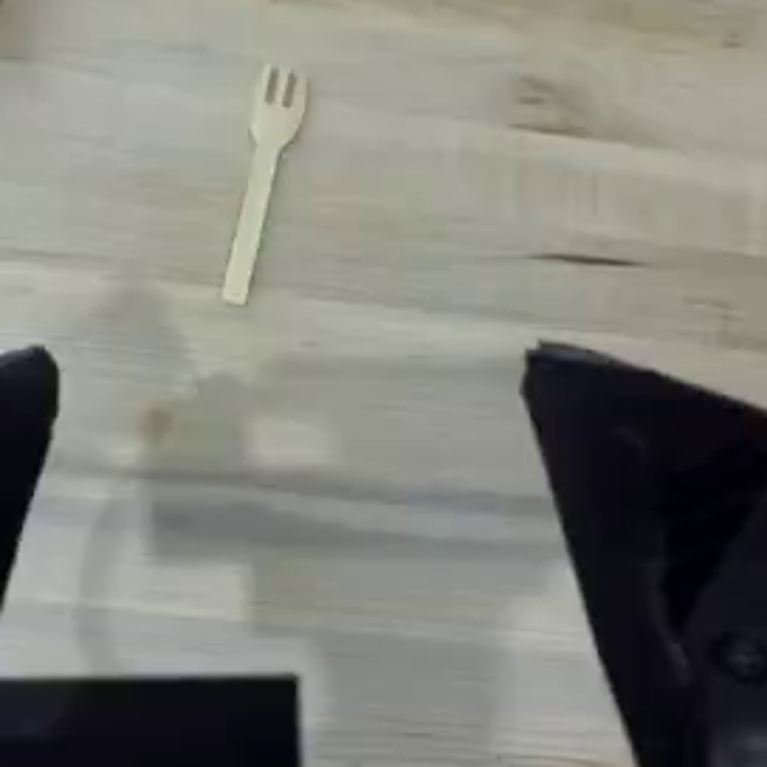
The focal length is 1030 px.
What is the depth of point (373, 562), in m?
0.461
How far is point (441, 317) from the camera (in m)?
0.475
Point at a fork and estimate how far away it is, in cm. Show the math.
Position in the image: (280, 105)
Edges: (240, 302), (287, 70)
Span in the image = √((287 - 240)² + (302 - 70)²) = 237 px
Real span ≈ 11.0 cm
Distance from the camera = focal length × real span / span in the image = 1030 × 11.0 / 237 = 47.8 cm
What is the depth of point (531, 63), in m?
0.491
